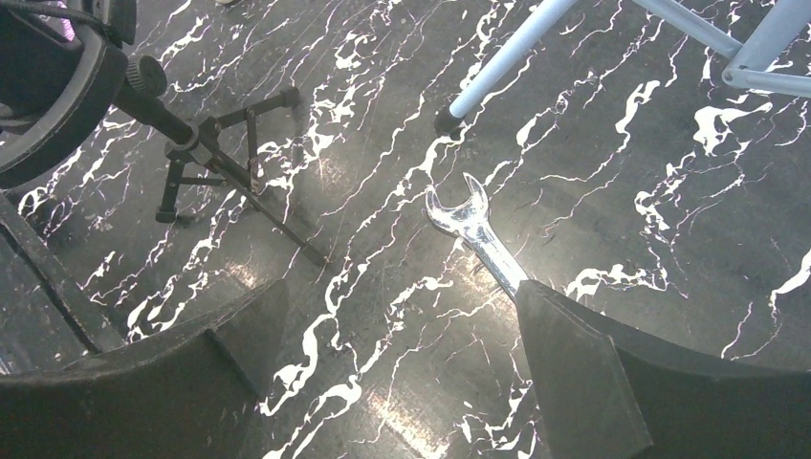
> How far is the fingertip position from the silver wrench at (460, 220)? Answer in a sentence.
The silver wrench at (460, 220) is 17.2 cm away.
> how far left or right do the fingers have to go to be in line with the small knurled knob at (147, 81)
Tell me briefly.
From here, 13.9 cm left.
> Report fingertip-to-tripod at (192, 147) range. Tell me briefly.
Something like 21.5 cm.
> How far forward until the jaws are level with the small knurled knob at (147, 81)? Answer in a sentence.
That'd be 12.9 cm.
